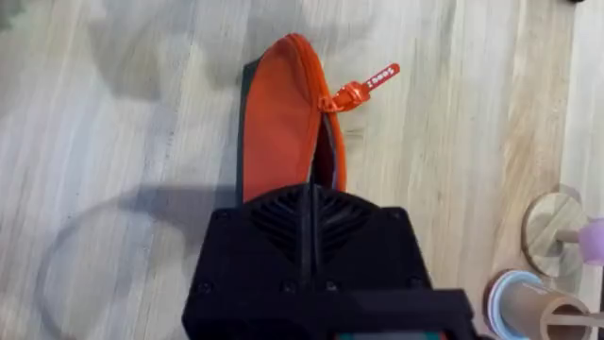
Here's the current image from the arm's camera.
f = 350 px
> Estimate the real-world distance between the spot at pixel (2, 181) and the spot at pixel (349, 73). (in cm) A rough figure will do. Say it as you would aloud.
thirty-two centimetres
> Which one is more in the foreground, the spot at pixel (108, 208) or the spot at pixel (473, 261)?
the spot at pixel (108, 208)
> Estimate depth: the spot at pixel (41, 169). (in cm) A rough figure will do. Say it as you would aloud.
twenty-eight centimetres
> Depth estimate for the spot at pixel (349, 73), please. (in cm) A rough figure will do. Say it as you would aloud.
thirty-six centimetres
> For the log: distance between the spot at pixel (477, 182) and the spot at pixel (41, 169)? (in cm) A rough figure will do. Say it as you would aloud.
forty-three centimetres
